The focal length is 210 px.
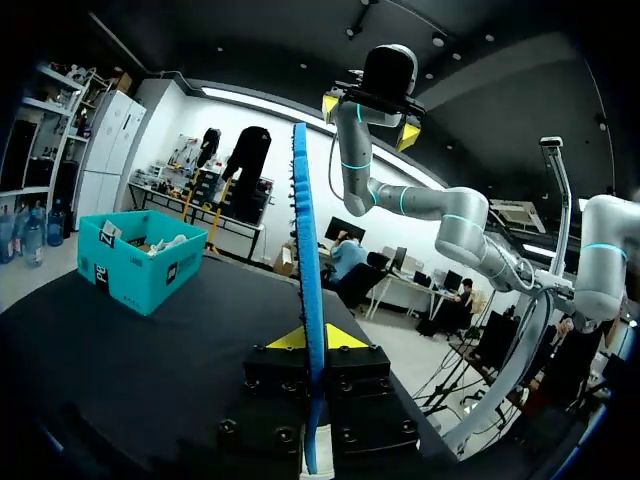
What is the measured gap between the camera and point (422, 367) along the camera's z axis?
6.630 ft

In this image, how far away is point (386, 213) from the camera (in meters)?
3.566

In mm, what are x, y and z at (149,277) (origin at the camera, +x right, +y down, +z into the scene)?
(-351, 67, 334)

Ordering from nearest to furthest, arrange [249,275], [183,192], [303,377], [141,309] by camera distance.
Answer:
[303,377], [141,309], [249,275], [183,192]

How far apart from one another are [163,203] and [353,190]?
11.603 ft

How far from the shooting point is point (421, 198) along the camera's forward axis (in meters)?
0.541

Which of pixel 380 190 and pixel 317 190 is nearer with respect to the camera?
pixel 380 190

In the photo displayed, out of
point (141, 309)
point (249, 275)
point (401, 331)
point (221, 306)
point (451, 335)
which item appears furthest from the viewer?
point (451, 335)

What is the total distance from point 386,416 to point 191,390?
360 millimetres

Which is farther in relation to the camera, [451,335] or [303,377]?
[451,335]

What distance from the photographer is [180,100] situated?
2.501 metres

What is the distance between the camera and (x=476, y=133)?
2214mm

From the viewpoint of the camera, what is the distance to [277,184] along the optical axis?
3.146 m

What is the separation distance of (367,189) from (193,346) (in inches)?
25.80

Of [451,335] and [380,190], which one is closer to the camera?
[380,190]

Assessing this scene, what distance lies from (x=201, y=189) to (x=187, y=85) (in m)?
2.154

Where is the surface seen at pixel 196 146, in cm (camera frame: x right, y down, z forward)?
(-200.6, -162.9, 279.2)

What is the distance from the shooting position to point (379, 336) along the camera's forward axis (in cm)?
258.0

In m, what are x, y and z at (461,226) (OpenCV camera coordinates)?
(0.341, -0.044, 0.418)

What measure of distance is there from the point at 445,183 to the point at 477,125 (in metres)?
1.267

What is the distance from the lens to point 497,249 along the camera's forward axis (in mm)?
450

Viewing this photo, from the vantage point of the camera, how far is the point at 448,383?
1.719 meters

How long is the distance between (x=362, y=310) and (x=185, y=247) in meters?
3.255
